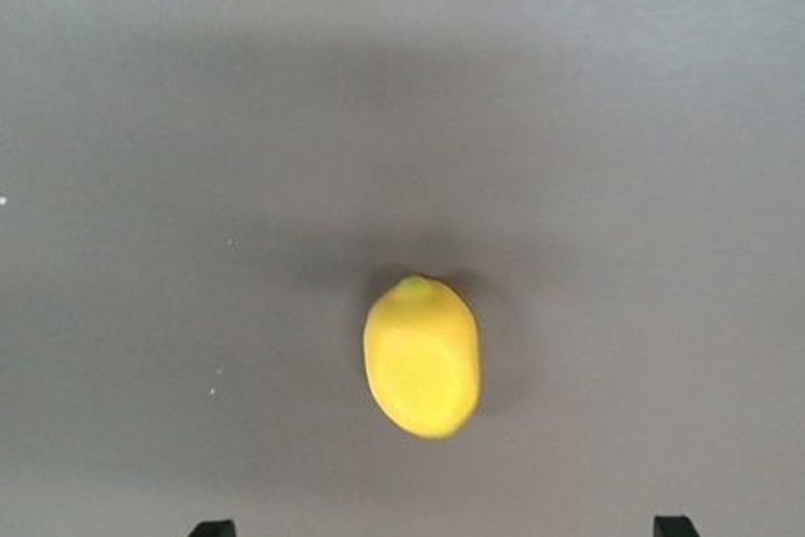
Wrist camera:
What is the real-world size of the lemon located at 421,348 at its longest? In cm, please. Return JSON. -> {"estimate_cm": 8.6}
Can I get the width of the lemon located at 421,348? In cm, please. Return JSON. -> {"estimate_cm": 5.8}
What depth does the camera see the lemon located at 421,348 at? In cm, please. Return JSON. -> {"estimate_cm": 35.9}
